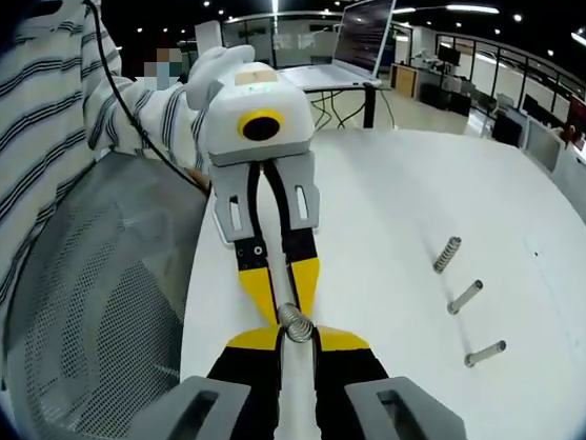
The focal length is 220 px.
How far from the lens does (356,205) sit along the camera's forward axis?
13.19 inches

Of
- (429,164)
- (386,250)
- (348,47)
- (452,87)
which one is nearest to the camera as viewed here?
(386,250)

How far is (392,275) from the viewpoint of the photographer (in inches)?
9.57

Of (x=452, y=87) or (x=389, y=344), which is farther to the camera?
(x=452, y=87)

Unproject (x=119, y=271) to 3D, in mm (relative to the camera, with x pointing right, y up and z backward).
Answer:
(-206, -57, -200)

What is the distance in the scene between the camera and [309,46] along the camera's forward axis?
4498 mm

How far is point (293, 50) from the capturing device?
455.1 centimetres

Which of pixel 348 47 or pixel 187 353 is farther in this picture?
pixel 348 47

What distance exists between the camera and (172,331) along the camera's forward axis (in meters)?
0.225

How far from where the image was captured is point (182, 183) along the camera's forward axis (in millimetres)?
341

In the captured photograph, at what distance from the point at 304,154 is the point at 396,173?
0.301 m

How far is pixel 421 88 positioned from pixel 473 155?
452.2 cm

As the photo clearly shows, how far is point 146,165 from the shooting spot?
28.2 cm

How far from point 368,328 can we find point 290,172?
0.171 metres

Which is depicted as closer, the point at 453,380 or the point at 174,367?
the point at 453,380

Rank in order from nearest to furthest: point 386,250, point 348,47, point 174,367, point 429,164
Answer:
point 174,367, point 386,250, point 429,164, point 348,47

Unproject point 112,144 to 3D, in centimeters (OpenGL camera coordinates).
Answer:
(-24.8, 10.7, -21.9)

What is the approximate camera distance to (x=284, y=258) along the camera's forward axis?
27.4 centimetres

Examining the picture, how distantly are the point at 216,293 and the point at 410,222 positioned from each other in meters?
0.286

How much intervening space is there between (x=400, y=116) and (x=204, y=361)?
354.1cm

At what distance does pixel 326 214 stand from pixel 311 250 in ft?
0.574

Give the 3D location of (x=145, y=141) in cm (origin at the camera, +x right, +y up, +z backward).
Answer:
(-19.0, 10.4, -23.0)

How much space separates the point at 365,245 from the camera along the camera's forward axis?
27.8 centimetres
